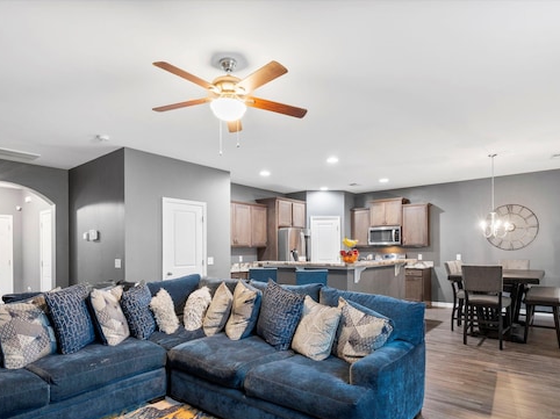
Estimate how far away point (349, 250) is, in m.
4.949
